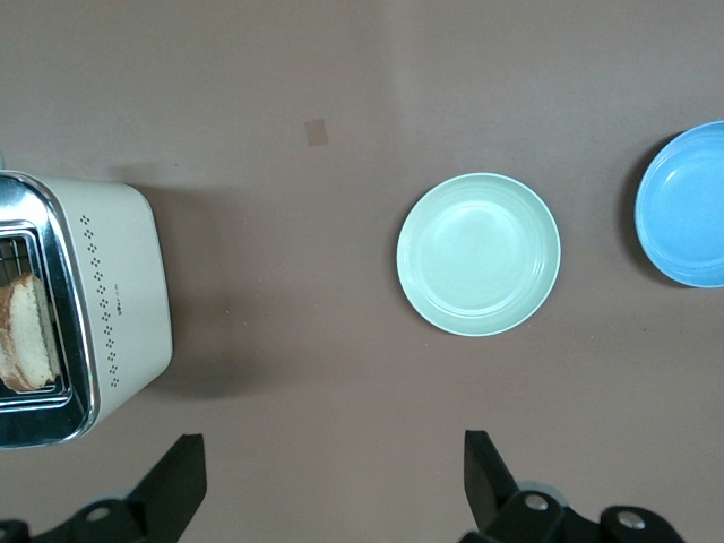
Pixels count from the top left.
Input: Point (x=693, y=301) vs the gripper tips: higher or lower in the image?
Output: In the image, point (x=693, y=301) appears higher than the gripper tips.
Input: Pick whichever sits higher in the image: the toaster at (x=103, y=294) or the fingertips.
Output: The toaster at (x=103, y=294) is higher in the image.
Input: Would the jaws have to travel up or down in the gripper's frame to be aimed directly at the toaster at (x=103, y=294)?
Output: You'd move up.
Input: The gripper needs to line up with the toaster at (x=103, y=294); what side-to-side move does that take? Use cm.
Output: For the toaster at (x=103, y=294): 24.0 cm left.
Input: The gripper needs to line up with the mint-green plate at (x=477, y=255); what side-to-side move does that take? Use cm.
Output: For the mint-green plate at (x=477, y=255): 15.0 cm right.
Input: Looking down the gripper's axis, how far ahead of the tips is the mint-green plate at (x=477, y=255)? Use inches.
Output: I'd say 15.3 in.
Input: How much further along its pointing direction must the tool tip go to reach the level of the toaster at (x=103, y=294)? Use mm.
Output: 253 mm.
